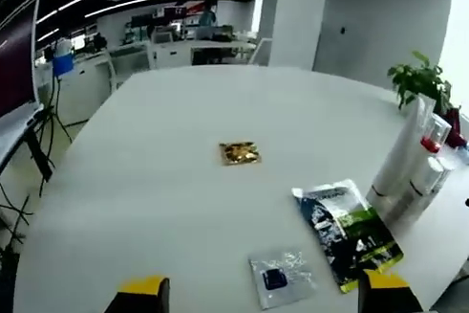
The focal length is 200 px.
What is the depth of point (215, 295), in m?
0.17
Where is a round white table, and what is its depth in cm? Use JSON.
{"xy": [138, 202], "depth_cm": 24.4}
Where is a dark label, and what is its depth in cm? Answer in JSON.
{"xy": [281, 278], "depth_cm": 19.6}
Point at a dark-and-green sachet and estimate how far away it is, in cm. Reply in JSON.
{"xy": [349, 232], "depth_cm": 24.2}
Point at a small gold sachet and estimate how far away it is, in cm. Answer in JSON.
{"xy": [239, 152], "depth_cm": 34.7}
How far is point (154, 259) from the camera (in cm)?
19.0
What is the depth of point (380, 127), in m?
0.55
